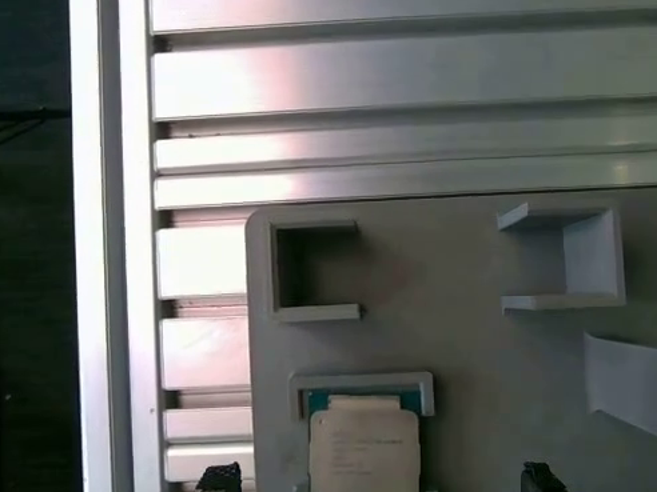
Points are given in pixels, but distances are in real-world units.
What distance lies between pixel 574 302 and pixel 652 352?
0.095 ft

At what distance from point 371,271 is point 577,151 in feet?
0.345

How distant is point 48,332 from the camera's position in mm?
1086

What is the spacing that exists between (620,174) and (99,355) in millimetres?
242

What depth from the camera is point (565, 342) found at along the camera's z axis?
0.217 m

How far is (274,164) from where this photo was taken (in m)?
0.238

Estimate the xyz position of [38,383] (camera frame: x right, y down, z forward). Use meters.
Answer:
(-0.589, 0.280, 1.077)

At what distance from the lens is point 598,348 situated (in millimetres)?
209

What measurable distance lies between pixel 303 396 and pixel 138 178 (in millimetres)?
121

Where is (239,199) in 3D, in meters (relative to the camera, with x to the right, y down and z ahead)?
(-0.039, -0.020, 0.237)

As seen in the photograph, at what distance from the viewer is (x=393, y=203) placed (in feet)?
0.744

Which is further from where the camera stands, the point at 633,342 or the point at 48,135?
the point at 48,135

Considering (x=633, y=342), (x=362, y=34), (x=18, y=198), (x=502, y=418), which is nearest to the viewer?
(x=633, y=342)

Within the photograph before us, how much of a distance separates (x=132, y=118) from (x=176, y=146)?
24 millimetres

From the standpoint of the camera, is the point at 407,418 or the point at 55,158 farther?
the point at 55,158

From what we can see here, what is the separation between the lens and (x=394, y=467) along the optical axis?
0.202 meters

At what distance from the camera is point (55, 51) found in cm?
114.7

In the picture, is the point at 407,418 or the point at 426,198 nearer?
the point at 407,418

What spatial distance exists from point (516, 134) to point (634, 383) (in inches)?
4.48

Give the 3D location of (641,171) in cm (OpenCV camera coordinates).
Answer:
(13.7, -3.3, 22.7)

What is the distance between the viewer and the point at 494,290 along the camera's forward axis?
8.68 inches

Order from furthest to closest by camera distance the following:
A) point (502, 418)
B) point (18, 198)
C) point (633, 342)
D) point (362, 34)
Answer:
point (18, 198) → point (362, 34) → point (502, 418) → point (633, 342)

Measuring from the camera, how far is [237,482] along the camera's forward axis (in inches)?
5.28
